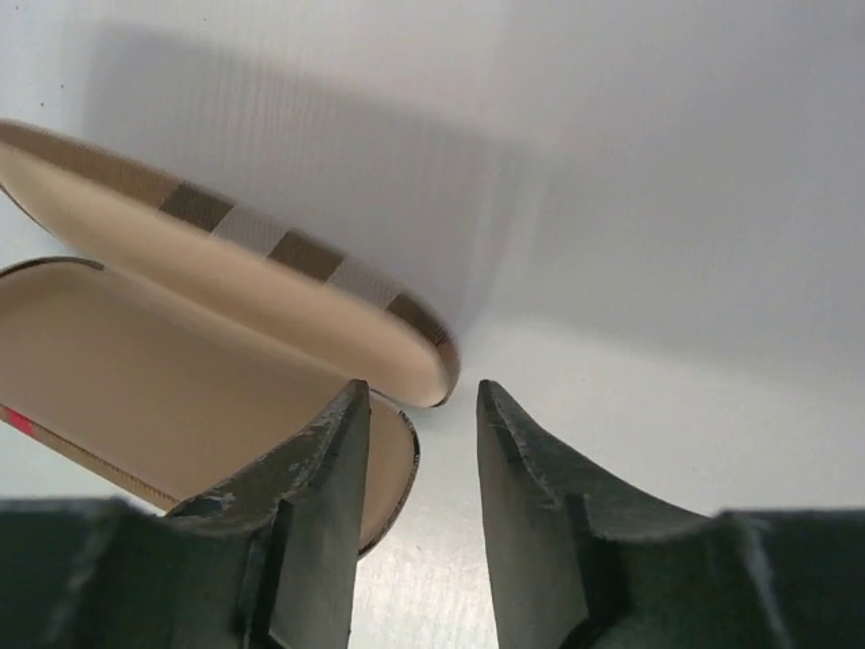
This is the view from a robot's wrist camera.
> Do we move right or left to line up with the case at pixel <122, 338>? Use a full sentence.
Aligning the TCP with the case at pixel <122, 338> requires a shift to the left.
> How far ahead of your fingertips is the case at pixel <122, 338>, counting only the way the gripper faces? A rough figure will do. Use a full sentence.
Moving straight along its axis, the tool tip reaches the level of the case at pixel <122, 338> after 3 centimetres.
